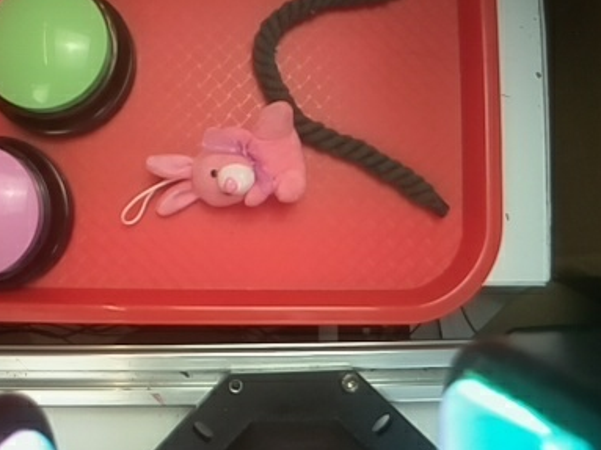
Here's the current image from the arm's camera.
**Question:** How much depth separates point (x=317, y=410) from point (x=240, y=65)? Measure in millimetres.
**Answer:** My estimate is 41 mm.

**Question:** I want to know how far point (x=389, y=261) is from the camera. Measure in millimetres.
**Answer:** The depth is 304 mm.

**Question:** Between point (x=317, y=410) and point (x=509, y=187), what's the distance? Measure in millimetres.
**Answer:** Straight line: 174 mm.

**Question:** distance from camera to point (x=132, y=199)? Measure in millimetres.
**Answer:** That's 285 mm.

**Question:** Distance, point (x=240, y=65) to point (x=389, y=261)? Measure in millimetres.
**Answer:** It comes to 143 mm.

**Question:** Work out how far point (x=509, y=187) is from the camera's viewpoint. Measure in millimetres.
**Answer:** Estimated at 318 mm.

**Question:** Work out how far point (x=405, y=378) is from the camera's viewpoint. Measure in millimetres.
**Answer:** 289 mm or so.

